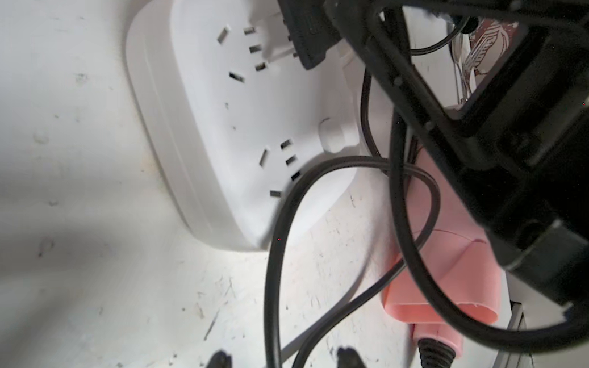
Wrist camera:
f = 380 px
Input: Distance of the black plug at pixel (301, 23) from the lens, in metres?
Output: 0.118 m
Input: Is the distance from the camera to the spot at (409, 340) greater than the distance to the spot at (239, 300)? Write 1 for yes and 0 for no.
Output: 1
Input: the spot at (297, 358) or the spot at (251, 241) nearer to camera
Output: the spot at (251, 241)
Input: Say how far the spot at (251, 241) is from the black plug at pixel (301, 23). In metres, please.
Output: 0.069 m
Input: Where along the depth axis is the spot at (62, 35), counting from the camera, in metres?
Output: 0.109 m
